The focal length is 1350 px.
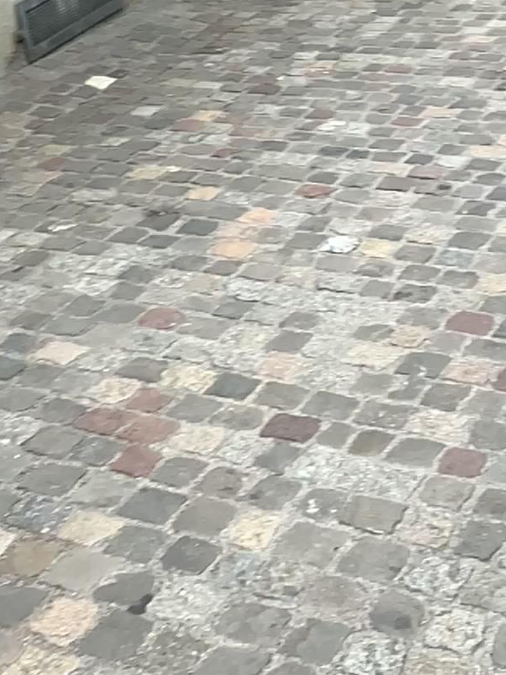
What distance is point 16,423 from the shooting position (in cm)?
266

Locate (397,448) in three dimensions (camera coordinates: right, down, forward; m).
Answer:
(0.26, 0.20, 2.45)

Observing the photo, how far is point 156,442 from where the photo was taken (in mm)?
2554

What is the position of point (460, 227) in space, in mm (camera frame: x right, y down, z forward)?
(507, -269, 3272)

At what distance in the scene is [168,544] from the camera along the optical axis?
7.47 ft

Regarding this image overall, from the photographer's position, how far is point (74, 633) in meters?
2.10

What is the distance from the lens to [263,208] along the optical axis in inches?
137

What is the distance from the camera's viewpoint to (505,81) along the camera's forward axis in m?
4.26

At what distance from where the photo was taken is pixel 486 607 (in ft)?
6.73

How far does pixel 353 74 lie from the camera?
14.6 feet

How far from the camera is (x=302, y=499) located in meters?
2.35
